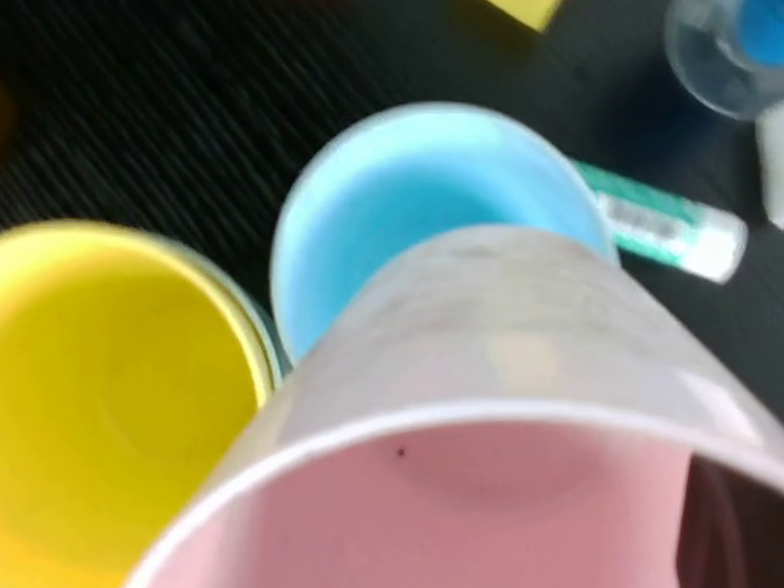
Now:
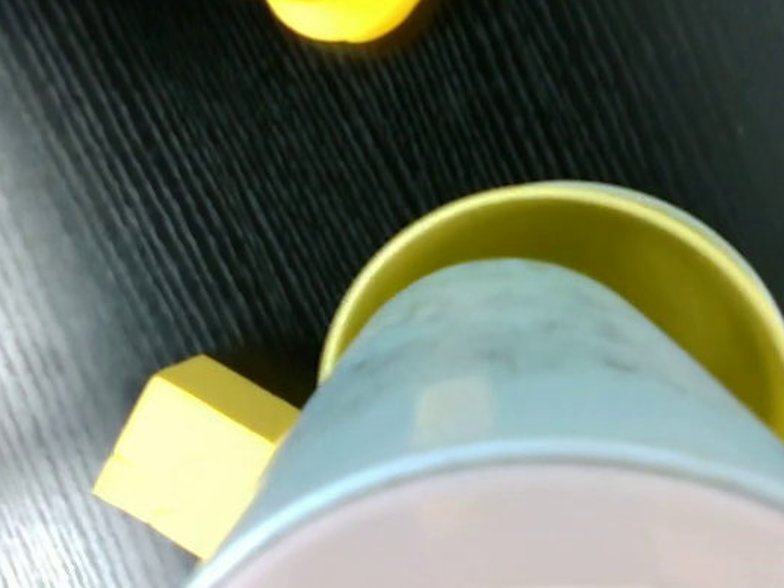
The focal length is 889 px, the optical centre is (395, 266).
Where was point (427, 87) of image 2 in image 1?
[2, 210]
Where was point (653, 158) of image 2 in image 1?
[205, 225]
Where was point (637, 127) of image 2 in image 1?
[185, 203]
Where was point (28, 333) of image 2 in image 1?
out of view
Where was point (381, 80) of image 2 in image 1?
out of view
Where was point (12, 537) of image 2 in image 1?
out of view
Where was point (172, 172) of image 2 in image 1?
out of view
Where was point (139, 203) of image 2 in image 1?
out of view
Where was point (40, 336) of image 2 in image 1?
out of view
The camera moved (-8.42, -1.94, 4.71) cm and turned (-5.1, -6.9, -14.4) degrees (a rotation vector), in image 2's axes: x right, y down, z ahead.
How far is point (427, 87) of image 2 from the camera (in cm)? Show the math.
Match in image 1: (2, 210)
Lens distortion: small
Without the rotation = (2, 210) rotated by (5.1, 6.9, 14.4) degrees = (153, 54)
Disparity in x = 153 - 427 = -274 px
Pixels from centre = 153 - 395 = -242 px
Depth = (focal length · move right - pixels from centre · move ahead) / disparity = (889 · (-8.42) - (-242) · 4.71) / (-274) = (-7485.38 - (-1139.82)) / (-274) = -6345.56 / (-274) = 23.2 cm
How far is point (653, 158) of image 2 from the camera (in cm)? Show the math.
Match in image 1: (205, 225)
Lens distortion: small
Without the rotation = (205, 225) rotated by (5.1, 6.9, 14.4) degrees = (338, 115)
Disparity in x = 338 - 653 = -315 px
Pixels from centre = 338 - 395 = -57 px
Depth = (focal length · move right - pixels from centre · move ahead) / disparity = (889 · (-8.42) - (-57) · 4.71) / (-315) = (-7485.38 - (-268.47)) / (-315) = -7216.91 / (-315) = 22.9 cm
